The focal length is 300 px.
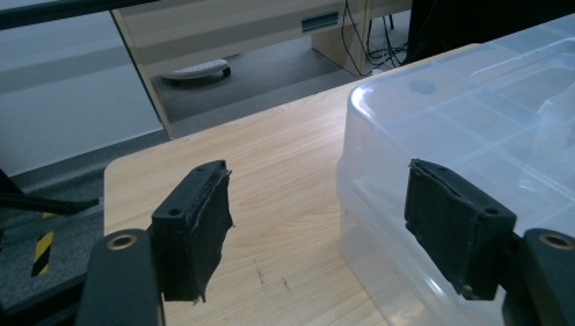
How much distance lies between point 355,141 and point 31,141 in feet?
4.904

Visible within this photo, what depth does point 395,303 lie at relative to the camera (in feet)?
0.771

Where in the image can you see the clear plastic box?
(490, 129)

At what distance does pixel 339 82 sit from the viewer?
175.9 centimetres

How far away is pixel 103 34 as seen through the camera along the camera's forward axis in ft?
3.636

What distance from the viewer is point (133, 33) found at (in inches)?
46.22

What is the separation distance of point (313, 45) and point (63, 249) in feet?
6.088

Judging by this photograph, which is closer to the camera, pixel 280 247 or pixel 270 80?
pixel 280 247

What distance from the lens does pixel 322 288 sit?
285 millimetres

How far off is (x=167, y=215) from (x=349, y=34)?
1.832m

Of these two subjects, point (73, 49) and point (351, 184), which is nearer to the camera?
point (351, 184)

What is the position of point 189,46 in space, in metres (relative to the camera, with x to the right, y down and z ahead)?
(-0.437, -0.510, 1.295)

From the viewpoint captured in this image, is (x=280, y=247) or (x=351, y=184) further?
(x=280, y=247)

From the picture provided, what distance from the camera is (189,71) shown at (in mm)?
1789

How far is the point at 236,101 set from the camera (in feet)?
5.564

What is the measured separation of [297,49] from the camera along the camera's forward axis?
214.7 cm

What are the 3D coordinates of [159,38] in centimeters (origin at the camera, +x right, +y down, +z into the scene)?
(-54.0, -51.8, 122.6)

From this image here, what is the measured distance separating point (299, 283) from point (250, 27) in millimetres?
1318
